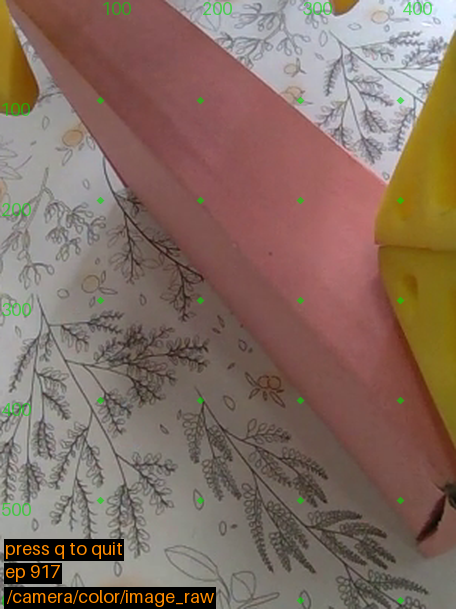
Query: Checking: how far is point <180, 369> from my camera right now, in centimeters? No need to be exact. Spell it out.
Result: Twenty-four centimetres
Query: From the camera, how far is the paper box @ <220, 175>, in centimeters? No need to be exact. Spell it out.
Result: Eleven centimetres
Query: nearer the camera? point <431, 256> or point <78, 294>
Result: Point <431, 256>
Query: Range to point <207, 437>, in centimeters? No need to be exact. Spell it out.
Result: Twenty-three centimetres
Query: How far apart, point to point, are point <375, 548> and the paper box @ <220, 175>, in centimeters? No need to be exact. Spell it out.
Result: Fourteen centimetres
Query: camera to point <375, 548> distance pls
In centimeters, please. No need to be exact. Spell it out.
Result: Twenty centimetres
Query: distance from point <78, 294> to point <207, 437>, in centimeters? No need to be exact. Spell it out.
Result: Nine centimetres
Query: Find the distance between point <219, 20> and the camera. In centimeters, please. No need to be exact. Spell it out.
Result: Thirty-two centimetres
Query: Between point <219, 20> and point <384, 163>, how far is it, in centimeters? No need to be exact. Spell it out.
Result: Fourteen centimetres
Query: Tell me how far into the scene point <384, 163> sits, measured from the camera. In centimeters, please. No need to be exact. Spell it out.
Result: Twenty-six centimetres
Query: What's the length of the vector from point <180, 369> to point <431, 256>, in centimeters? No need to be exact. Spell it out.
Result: Seventeen centimetres
